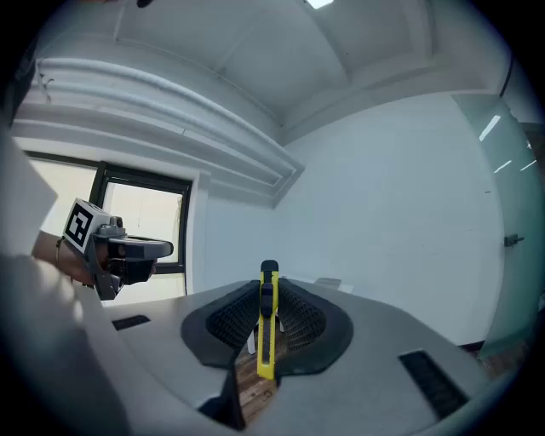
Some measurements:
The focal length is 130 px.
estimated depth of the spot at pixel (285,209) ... 163.4 cm
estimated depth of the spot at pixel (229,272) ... 117.8 cm
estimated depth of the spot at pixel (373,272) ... 89.7 cm
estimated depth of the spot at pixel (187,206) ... 115.4 cm
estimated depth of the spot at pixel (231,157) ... 126.4 cm
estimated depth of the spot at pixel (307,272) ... 132.1 cm
